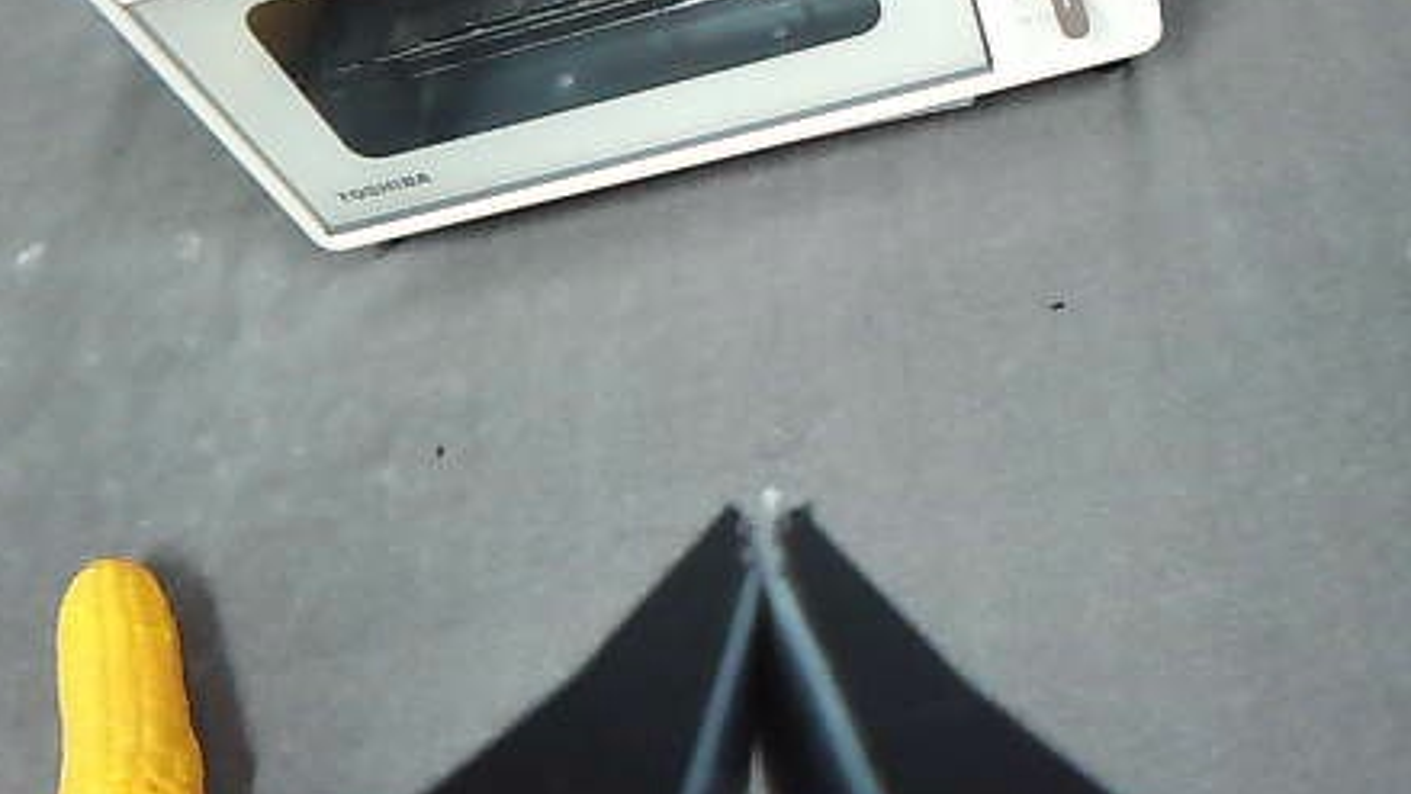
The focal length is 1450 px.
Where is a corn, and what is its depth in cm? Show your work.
Pixel: (130, 747)
Edge pixels: (59, 691), (184, 691)
Size in pixels = 184 - 59 = 125 px
True size ~ 4.2 cm
Distance from the camera = focal length * true size / size in pixels = 1450 * 4.2 / 125 = 48.7 cm
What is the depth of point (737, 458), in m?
0.530
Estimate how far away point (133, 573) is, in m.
0.547
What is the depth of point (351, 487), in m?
0.573
